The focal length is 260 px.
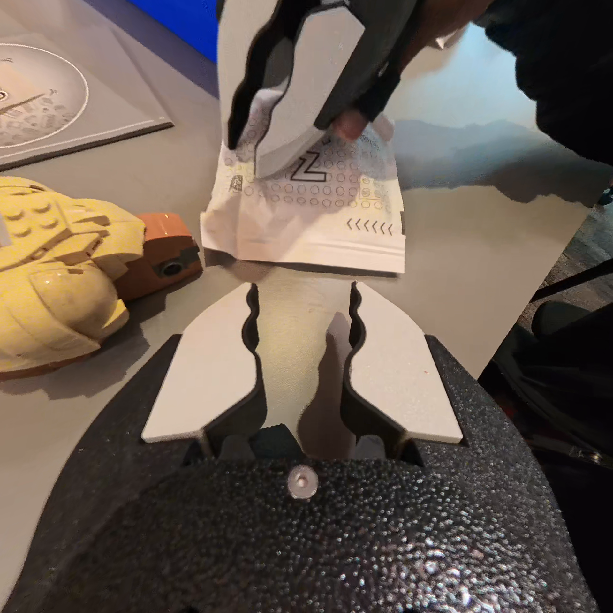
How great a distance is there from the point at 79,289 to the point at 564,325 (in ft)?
1.29

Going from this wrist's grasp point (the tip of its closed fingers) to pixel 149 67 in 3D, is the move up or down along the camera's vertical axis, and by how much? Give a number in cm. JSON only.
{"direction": "up", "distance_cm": 19.2}

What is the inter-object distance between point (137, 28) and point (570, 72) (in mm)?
346

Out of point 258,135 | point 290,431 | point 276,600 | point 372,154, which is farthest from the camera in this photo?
point 372,154

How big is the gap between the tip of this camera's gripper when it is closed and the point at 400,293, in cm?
7.7

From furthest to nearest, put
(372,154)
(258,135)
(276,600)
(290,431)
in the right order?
(372,154) > (258,135) > (290,431) > (276,600)

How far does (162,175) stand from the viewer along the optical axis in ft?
0.60

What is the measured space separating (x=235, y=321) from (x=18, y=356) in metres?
0.07

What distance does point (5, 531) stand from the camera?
10.9 centimetres

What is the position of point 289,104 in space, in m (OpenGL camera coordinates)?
(-0.009, 0.105, -0.134)

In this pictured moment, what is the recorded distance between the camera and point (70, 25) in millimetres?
219

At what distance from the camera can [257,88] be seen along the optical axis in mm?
149

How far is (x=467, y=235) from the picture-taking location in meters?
0.21

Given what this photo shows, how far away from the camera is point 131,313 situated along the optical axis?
0.485 ft

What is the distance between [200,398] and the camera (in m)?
0.07

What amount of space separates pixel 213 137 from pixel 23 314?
18.1cm

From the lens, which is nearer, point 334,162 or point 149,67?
point 334,162

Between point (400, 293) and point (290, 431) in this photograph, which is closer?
point (290, 431)

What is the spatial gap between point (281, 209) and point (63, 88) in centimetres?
19.0

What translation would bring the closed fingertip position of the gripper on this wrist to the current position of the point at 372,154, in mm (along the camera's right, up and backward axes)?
(52, 107, -57)

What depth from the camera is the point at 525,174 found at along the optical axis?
0.25m

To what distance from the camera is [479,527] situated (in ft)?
0.14

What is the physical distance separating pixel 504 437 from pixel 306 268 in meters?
0.14

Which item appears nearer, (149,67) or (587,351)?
(587,351)

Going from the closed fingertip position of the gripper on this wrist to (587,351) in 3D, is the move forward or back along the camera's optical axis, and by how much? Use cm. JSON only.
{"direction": "forward", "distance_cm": 4.4}

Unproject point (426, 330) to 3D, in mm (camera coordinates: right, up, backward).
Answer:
(81, -16, -174)

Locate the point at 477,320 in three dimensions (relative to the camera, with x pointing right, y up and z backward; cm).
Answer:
(12.1, -1.0, -18.3)
